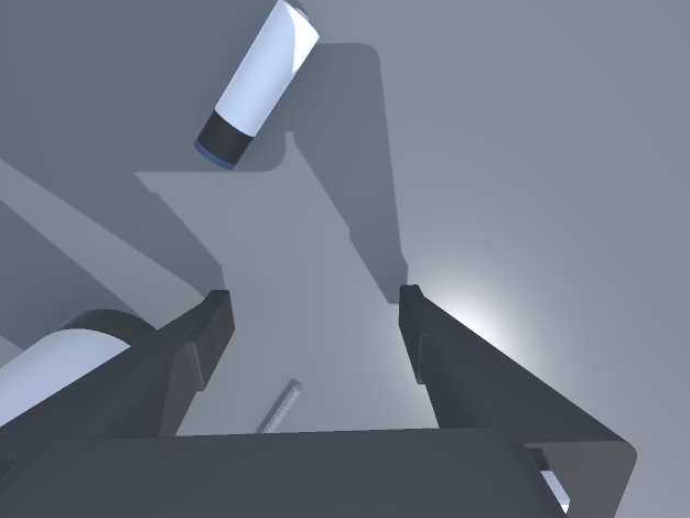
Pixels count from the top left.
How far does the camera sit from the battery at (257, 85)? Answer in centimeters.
9.9 cm

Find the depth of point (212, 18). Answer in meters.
0.104 m

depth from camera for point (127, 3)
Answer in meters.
0.103 m

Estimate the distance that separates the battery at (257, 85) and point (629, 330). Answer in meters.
0.178 m

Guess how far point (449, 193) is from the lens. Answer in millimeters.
125 mm

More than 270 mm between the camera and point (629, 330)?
no

